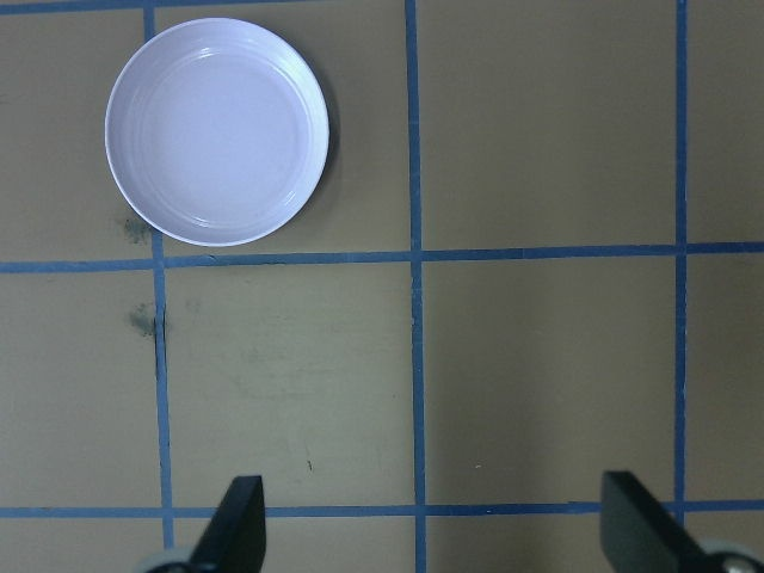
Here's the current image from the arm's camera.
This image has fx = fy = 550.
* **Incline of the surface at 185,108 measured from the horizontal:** 3 deg
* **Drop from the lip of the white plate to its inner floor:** 22 millimeters
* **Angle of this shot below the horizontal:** 87 deg
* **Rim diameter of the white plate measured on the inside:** 188 millimeters
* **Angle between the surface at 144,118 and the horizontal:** 24 deg
